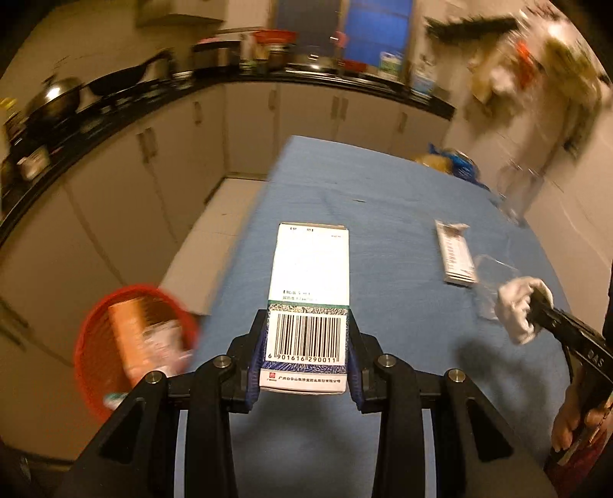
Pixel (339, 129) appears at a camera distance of 124.9 centimetres.
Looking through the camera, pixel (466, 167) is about 74.9 centimetres away.
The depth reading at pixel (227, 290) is 22.3 centimetres.
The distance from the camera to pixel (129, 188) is 64.7 centimetres.
